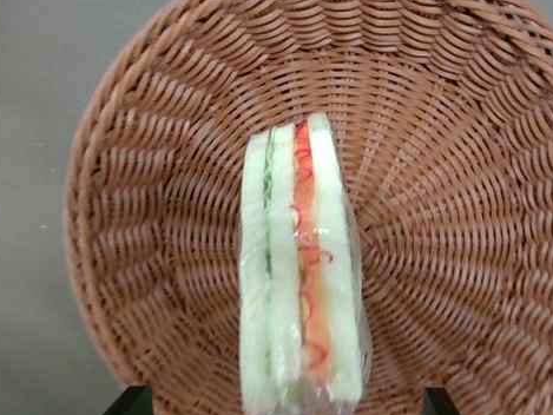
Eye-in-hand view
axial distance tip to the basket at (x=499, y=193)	11.2 centimetres
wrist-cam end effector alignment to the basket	right by 11.3 centimetres, up by 6.6 centimetres
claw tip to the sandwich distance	5.1 centimetres
